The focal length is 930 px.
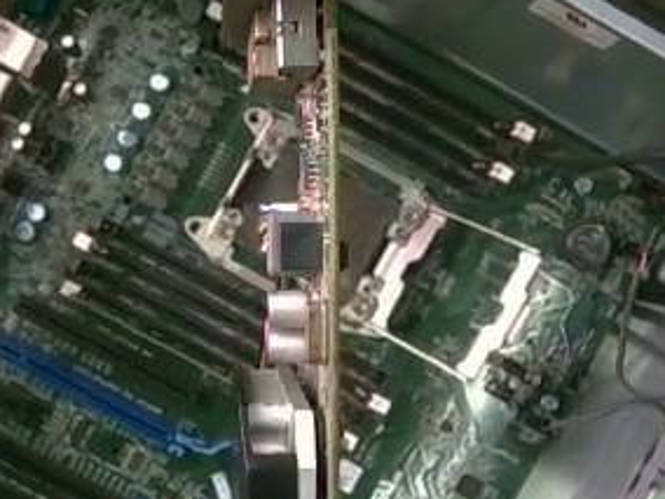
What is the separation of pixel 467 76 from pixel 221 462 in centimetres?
20.8

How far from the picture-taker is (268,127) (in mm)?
411

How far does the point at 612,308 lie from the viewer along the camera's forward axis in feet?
1.44

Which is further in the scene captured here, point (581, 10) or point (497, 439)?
point (497, 439)

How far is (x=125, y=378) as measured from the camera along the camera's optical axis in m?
0.41

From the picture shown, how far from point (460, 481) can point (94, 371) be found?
17.4 centimetres

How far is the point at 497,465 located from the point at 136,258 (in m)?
0.19

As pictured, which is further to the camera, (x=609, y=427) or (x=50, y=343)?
(x=609, y=427)

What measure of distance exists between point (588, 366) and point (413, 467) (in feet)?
0.31

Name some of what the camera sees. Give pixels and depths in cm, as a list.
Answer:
- gpu (300, 371): 15.3 cm
- motherboard (127, 233): 40.4 cm

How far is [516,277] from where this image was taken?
38.5 centimetres

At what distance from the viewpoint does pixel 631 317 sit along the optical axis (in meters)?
0.45

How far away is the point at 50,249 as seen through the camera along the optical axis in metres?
0.40

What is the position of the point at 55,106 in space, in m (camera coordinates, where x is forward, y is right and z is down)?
(0.404, -0.124, -0.064)

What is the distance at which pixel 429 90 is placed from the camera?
42.4cm

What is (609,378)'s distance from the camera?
44.1cm

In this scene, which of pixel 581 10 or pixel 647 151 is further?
pixel 647 151

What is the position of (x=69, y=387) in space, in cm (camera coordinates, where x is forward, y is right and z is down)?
(39.9, -11.7, 6.1)
